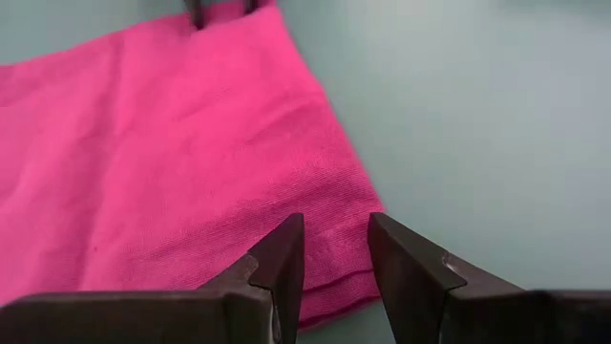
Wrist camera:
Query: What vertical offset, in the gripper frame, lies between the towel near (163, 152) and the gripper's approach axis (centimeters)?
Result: Up: 1.3 centimeters.
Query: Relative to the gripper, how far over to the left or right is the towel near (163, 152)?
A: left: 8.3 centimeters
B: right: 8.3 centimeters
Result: A
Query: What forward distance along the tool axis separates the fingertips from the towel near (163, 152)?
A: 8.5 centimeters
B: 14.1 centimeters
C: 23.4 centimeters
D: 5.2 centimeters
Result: D
